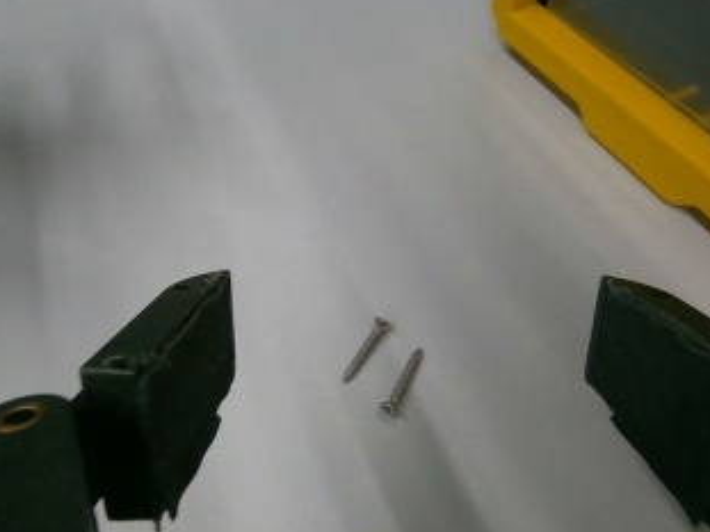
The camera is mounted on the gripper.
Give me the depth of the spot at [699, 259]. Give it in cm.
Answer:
Estimated at 17.5 centimetres.
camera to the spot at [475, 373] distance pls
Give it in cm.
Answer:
Around 16.4 centimetres.
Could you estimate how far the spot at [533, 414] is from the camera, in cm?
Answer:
The depth is 15.5 centimetres.
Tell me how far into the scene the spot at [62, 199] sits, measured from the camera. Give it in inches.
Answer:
About 9.0 inches from the camera.
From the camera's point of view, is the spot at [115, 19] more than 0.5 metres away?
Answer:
no
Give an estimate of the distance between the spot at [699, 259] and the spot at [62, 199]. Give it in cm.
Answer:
Close to 26.5 centimetres.
